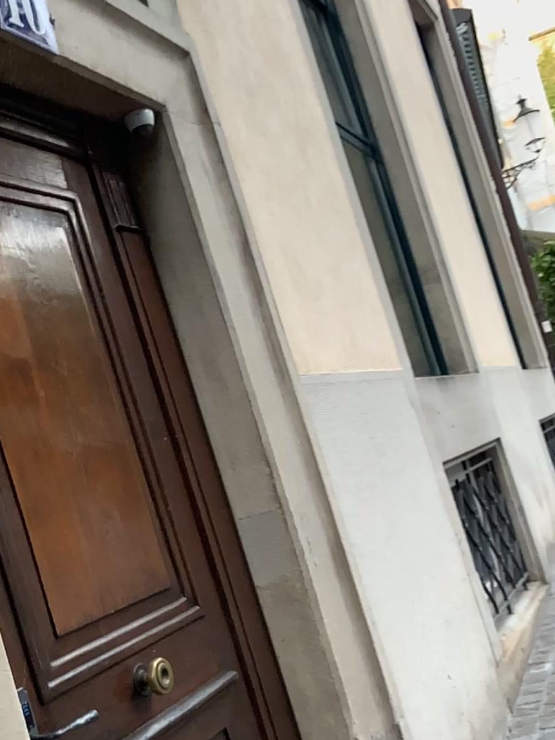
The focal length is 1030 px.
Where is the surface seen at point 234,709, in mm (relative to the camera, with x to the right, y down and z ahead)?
(-106, 825, 2464)

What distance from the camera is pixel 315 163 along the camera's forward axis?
4.04m

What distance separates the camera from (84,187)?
8.61 ft

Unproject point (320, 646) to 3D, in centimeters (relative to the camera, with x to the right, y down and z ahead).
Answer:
(12, 74, 271)

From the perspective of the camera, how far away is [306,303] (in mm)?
3410

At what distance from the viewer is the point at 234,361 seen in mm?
2771

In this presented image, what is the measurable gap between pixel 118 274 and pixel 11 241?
1.32 ft

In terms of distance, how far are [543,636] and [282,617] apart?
2.50m

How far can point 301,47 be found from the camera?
442 cm

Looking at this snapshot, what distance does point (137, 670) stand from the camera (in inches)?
86.0

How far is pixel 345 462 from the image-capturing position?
3.28m

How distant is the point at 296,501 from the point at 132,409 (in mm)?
551

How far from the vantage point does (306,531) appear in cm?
276

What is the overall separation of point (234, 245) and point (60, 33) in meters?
0.76

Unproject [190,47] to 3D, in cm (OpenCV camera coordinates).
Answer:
(-25, -93, 306)

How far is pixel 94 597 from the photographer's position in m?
2.13
